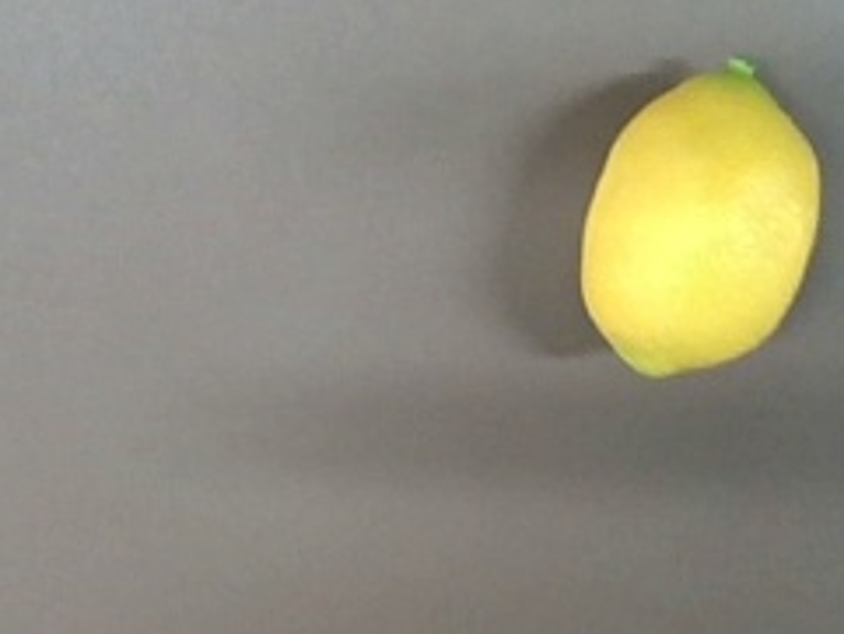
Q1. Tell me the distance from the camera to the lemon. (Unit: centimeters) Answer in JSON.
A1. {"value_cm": 37.2}

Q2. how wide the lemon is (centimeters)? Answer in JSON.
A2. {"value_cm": 7.4}

